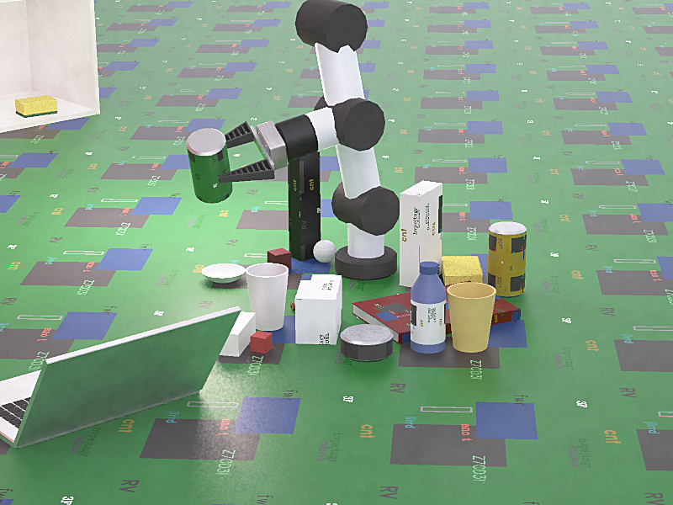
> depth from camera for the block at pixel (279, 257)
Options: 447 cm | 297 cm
297 cm
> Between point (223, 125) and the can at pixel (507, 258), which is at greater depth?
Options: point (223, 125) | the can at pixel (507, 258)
point (223, 125)
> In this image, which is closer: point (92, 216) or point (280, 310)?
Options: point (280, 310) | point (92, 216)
point (280, 310)
